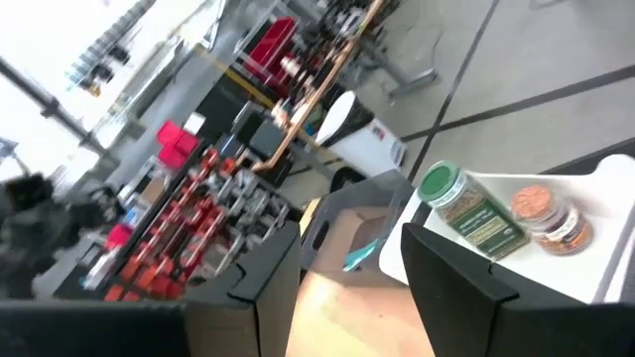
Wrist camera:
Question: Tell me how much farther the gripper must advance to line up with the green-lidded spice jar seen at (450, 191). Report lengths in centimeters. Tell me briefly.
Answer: 15.8 cm.

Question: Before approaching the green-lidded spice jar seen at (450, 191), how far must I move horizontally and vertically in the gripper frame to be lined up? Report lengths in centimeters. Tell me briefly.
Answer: You'd move 10.2 cm right and 5.0 cm down.

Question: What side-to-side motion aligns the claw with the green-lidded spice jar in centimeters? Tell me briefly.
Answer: It comes to 10.2 cm right.

